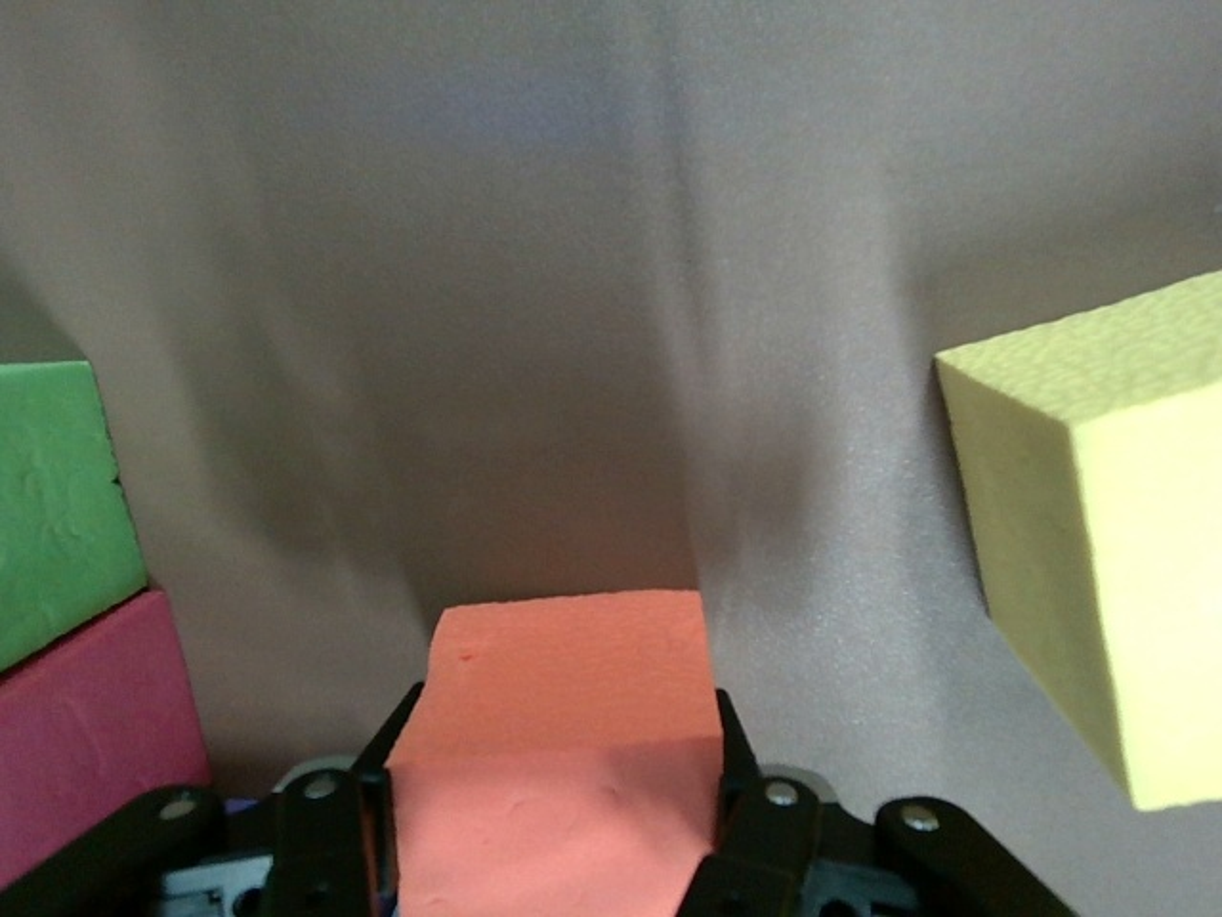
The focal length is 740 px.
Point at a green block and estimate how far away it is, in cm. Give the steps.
Position in the image: (58, 509)
Endpoints: (74, 362), (74, 629)
Size in the image = 629 - 362 = 267 px
Real size ≈ 6.1 cm
Depth = focal length * real size / size in the image = 740 * 6.1 / 267 = 16.9 cm
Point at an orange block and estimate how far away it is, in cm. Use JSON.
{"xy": [566, 738], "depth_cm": 12.4}
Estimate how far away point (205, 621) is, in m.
0.19
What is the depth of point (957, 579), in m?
0.16
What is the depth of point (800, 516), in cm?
16.3
